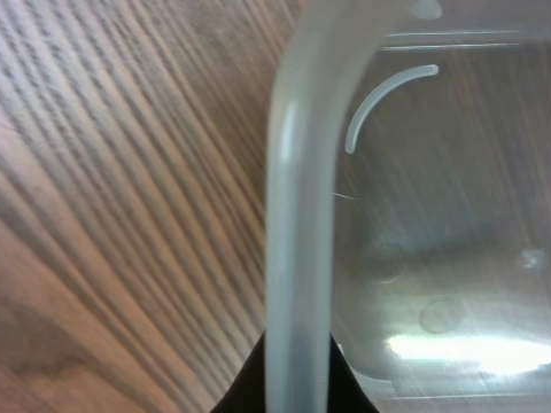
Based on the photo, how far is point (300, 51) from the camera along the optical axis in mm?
120

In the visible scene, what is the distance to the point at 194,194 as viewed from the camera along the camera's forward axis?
0.143 metres

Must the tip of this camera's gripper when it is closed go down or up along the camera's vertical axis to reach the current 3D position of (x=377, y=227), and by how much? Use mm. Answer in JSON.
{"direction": "up", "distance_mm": 26}

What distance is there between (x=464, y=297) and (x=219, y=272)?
0.346 feet

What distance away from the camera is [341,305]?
0.159m

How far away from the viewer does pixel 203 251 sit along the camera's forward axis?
15.3 centimetres

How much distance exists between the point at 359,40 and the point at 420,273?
3.70 inches

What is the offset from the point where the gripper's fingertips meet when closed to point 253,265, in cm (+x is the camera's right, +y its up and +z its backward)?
(-1.4, 1.0, -6.0)

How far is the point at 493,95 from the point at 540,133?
0.024m

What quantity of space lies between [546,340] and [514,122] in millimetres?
108

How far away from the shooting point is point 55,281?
16.3 centimetres

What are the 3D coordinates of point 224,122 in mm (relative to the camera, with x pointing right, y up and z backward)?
(-17, 29, -131)

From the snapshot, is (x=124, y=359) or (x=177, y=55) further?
(x=124, y=359)

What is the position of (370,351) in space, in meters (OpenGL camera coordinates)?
(0.044, -0.067, -0.169)

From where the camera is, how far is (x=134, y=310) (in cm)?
16.8

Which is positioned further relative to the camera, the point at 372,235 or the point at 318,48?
the point at 372,235

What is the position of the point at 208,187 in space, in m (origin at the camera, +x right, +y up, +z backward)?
(-0.025, 0.007, -0.141)

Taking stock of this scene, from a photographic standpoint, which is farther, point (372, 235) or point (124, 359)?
point (124, 359)

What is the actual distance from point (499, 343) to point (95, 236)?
184 millimetres

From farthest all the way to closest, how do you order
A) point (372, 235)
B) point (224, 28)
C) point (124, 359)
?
point (124, 359) → point (372, 235) → point (224, 28)

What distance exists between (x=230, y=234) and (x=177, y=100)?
54 mm

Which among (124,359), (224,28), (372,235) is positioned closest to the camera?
(224,28)

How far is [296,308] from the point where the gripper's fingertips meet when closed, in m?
0.065

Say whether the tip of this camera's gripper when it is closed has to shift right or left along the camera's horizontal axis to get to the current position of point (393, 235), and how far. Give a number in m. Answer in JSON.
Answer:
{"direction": "right", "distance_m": 0.041}

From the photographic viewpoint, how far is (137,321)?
0.559 ft

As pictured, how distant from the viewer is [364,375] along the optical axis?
17.5 cm

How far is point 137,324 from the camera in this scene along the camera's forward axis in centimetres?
17.1
